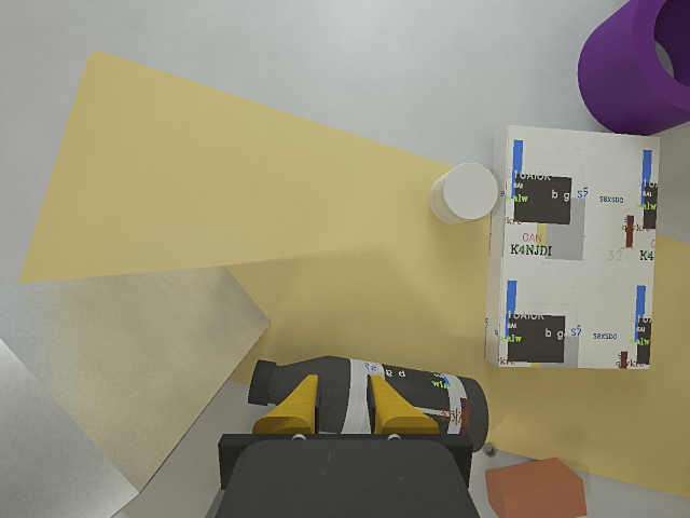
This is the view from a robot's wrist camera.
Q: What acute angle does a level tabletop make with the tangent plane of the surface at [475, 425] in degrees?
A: ~7 deg
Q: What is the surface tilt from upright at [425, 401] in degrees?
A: ~60 deg
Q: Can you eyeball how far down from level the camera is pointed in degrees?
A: ~86 deg
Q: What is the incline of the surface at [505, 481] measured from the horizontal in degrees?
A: ~90 deg
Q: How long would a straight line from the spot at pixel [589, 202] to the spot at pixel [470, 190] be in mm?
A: ~106 millimetres
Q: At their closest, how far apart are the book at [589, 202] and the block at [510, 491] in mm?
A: ~85 millimetres
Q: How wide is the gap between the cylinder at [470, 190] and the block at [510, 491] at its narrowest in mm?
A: ~214 millimetres
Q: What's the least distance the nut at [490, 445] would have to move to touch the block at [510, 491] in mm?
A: ~14 millimetres
